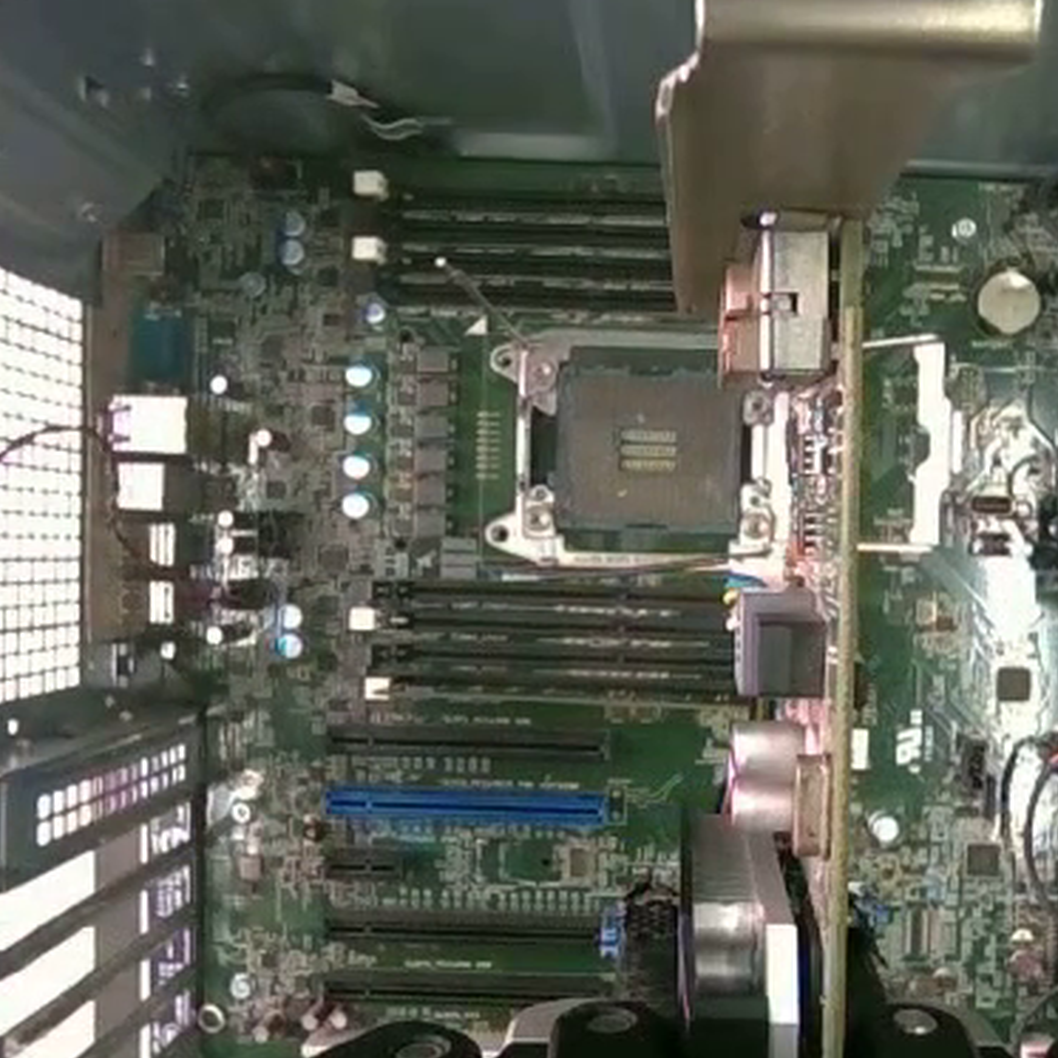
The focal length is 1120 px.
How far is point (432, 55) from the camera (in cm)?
27.6
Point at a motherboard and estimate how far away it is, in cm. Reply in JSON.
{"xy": [497, 529], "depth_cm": 35.8}
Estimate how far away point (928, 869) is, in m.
0.363
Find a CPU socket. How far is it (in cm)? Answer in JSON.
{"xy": [642, 452], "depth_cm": 35.6}
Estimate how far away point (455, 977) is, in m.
0.363
